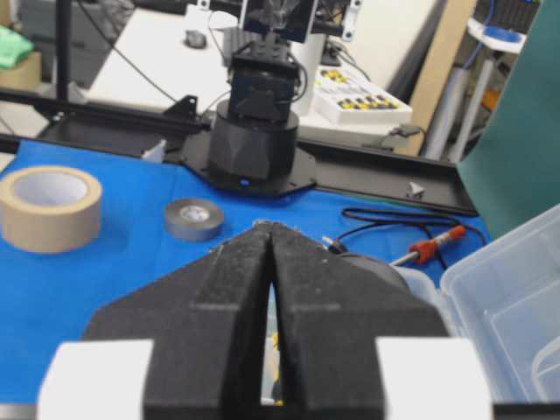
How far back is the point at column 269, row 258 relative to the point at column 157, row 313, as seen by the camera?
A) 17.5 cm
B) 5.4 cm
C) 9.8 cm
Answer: B
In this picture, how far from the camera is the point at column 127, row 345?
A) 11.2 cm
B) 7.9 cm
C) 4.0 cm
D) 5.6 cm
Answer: B
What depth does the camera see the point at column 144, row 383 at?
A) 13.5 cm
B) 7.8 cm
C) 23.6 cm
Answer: B
